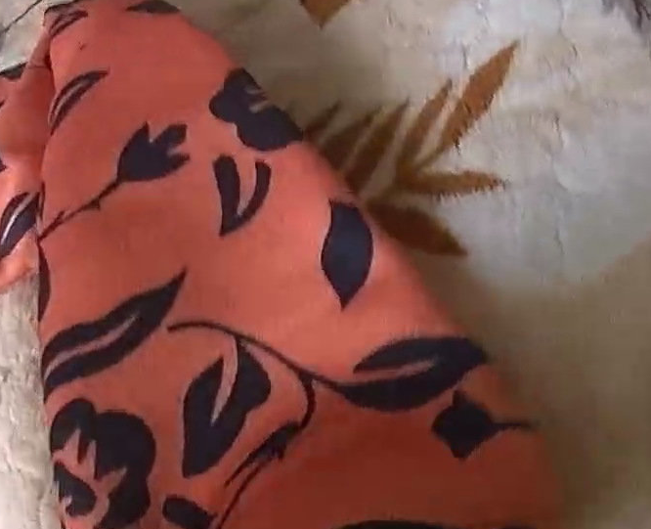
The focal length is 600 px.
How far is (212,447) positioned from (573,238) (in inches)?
3.79

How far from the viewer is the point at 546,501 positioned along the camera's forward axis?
0.301ft

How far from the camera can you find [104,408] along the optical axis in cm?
12.1

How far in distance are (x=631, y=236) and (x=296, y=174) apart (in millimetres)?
81

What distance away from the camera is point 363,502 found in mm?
95

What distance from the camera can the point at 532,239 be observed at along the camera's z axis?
0.457ft

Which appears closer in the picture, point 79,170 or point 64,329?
point 64,329

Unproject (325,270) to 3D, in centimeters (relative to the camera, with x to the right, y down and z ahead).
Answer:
(0.0, 0.1, 12.5)

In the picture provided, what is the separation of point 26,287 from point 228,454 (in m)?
0.106

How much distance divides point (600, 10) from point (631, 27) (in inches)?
0.51

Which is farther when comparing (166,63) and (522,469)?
(166,63)

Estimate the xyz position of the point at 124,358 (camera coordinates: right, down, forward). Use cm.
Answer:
(-4.4, 2.0, 12.6)

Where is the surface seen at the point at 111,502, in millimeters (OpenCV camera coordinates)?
(-44, 49, 112)

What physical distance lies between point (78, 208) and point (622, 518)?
0.146m

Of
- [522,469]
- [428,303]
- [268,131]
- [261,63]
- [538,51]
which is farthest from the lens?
[261,63]

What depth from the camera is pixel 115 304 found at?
0.433ft

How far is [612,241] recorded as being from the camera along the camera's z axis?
0.133 meters

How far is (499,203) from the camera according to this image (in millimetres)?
147

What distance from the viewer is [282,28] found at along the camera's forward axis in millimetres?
215

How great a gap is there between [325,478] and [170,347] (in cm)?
4.7

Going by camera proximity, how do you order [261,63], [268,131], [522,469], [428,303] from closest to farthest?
1. [522,469]
2. [428,303]
3. [268,131]
4. [261,63]

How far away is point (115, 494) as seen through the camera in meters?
0.112

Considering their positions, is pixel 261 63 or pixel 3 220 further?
pixel 261 63
